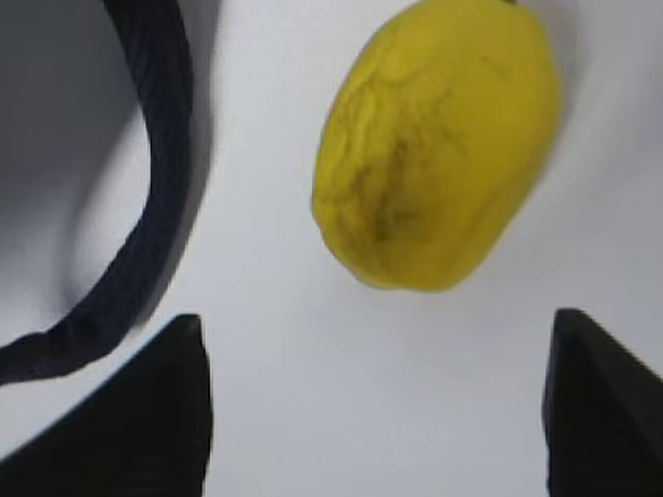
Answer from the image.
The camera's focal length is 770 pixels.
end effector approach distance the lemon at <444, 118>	1.6 in
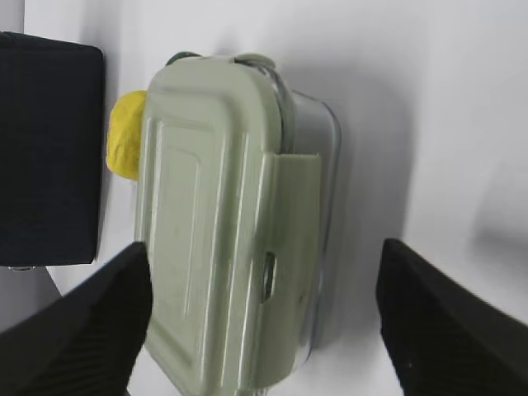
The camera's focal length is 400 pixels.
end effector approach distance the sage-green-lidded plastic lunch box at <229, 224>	0.9 in
